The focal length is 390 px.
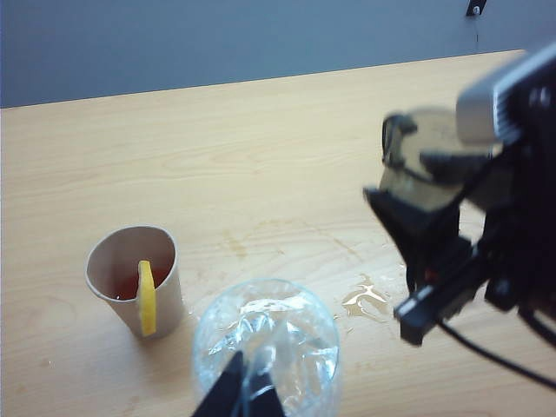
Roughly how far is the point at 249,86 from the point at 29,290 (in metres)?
0.452

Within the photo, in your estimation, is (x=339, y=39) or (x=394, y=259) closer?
(x=394, y=259)

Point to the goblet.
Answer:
(265, 348)

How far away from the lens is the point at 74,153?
0.553 meters

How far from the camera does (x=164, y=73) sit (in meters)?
1.531

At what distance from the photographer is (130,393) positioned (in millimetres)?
345

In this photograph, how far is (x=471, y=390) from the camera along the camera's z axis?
35.4 centimetres

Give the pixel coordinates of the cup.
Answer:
(426, 192)

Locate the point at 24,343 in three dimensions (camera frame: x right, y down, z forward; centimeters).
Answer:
(-24.5, 12.6, 37.2)

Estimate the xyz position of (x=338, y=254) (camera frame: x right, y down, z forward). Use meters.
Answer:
(0.061, 0.052, 0.450)

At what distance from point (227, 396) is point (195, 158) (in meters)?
0.498

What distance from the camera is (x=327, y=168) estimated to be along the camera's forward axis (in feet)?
1.795

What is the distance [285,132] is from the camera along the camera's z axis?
0.599 meters

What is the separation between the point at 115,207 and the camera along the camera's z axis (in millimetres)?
489

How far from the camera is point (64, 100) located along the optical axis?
1492 mm

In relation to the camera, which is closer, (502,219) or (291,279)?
(502,219)

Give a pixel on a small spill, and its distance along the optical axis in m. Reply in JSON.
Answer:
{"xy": [365, 300], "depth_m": 0.412}

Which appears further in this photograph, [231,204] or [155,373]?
[231,204]

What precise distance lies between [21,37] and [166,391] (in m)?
1.423

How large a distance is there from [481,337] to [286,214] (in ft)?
0.810
